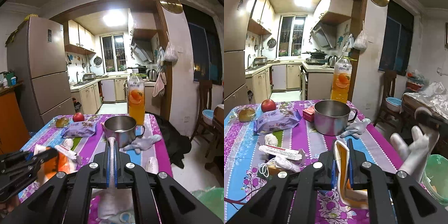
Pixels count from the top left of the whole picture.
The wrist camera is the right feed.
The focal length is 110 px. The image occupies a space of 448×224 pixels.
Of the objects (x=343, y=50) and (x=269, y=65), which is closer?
(x=343, y=50)

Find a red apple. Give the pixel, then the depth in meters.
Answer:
(268, 105), 0.456 meters

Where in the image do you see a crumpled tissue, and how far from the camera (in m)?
[272,139], 0.310 m

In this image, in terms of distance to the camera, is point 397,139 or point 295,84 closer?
point 397,139

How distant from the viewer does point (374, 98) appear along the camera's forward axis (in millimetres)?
1694

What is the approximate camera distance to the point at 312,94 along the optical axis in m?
1.63

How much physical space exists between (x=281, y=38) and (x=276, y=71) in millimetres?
1057

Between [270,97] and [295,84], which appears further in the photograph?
[295,84]

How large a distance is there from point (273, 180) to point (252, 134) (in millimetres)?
416

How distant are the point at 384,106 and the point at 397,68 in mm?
780

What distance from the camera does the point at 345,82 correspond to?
50.6 cm

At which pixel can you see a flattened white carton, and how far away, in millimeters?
(280,152), 248 millimeters

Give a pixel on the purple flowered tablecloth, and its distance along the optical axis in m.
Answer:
(308,140), 0.382 m

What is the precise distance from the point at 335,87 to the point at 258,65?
264.3 cm

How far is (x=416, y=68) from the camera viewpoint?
1657mm

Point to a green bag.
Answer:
(442,181)

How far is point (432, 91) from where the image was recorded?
124.5 cm

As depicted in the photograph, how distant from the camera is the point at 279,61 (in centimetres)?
258.7

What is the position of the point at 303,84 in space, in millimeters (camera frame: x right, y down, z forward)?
(-488, -413, 1650)

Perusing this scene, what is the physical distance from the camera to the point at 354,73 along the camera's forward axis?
4.529 feet

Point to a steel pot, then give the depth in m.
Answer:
(332,117), 0.378 m

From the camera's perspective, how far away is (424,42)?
1364 millimetres

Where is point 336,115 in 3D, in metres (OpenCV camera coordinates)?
(0.003, 0.016, 0.492)
